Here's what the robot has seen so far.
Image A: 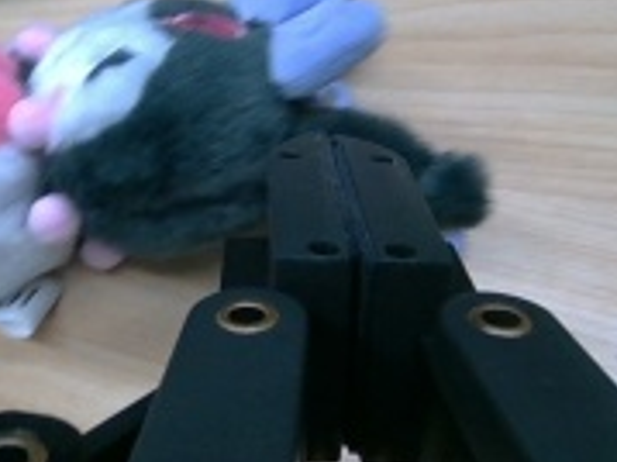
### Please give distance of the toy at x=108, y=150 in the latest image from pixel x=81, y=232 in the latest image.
About 25 millimetres

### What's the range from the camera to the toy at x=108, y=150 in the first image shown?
About 143 millimetres

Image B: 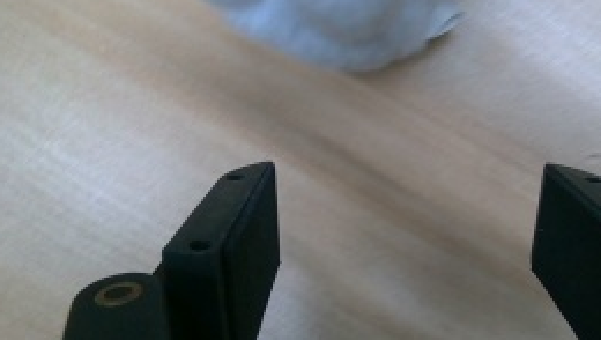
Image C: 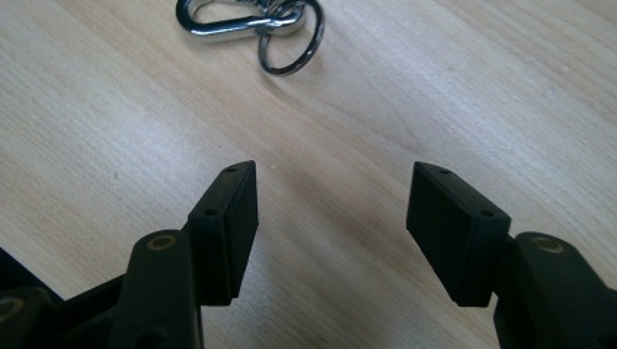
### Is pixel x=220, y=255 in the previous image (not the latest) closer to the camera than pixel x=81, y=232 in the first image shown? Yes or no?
Yes

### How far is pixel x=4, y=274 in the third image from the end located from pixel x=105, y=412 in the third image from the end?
About 36 millimetres

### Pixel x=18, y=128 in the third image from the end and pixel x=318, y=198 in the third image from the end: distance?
About 81 millimetres

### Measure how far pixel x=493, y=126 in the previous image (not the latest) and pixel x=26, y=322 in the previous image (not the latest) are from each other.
About 133 millimetres

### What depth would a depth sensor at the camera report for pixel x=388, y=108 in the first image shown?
About 199 millimetres

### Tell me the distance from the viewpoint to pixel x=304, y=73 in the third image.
About 122 millimetres

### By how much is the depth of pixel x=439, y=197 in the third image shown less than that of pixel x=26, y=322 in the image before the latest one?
61 millimetres

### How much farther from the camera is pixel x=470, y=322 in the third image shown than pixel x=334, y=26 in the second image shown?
23 millimetres

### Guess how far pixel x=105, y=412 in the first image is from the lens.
About 156 millimetres

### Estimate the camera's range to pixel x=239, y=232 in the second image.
About 77 millimetres

